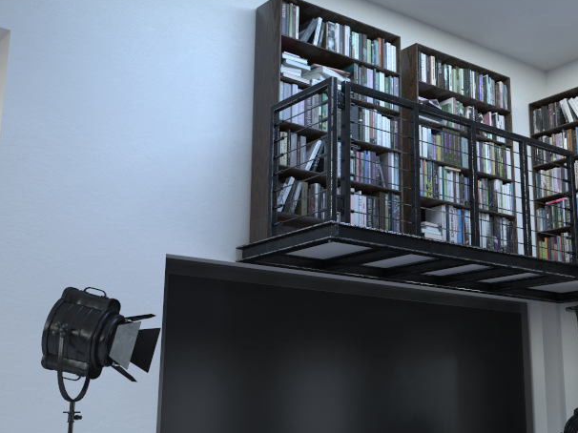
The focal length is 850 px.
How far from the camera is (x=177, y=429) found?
493cm

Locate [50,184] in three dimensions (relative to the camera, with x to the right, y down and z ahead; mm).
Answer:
(-1266, -172, 4636)

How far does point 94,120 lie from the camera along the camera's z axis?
4.85 m

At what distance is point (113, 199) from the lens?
15.8 ft

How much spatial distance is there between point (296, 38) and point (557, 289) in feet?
9.87

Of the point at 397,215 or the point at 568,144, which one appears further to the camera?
the point at 568,144

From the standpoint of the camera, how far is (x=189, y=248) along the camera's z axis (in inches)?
199

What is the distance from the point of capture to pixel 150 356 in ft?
13.2

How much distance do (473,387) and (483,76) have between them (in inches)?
95.2

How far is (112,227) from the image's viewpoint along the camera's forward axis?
15.7 ft

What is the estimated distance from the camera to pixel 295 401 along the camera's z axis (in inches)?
213

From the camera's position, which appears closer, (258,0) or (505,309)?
(258,0)

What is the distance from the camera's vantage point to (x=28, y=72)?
15.3 feet

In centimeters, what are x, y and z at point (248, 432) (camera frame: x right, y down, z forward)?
(-24, 131, 519)

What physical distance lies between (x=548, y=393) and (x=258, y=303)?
277cm

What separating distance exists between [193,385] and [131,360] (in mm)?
1087

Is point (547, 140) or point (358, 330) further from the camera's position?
point (547, 140)

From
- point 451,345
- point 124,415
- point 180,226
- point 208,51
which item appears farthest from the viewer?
point 451,345

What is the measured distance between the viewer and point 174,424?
16.1 feet

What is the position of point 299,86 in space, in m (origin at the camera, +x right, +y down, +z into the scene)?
(0.07, -0.83, 5.42)

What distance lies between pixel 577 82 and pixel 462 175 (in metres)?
1.81

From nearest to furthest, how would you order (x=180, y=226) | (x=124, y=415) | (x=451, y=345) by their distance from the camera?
(x=124, y=415)
(x=180, y=226)
(x=451, y=345)

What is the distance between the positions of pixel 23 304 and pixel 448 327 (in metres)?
3.19
